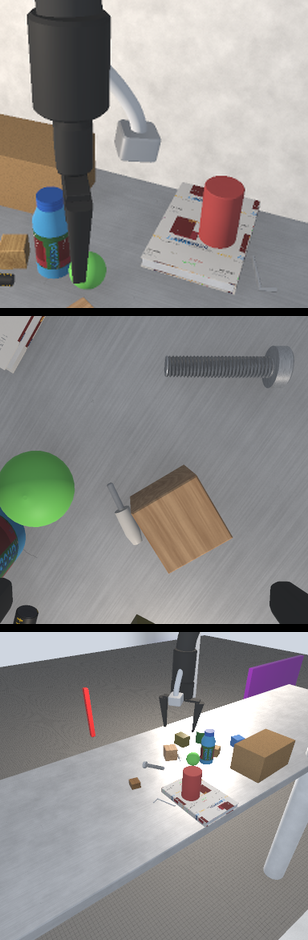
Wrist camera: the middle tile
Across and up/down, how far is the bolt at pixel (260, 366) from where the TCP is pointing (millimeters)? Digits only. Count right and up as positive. (66, 85)
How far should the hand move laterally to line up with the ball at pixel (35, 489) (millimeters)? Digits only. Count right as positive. -52
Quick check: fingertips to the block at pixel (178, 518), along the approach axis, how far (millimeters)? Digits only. 69
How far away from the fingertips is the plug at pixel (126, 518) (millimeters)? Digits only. 98
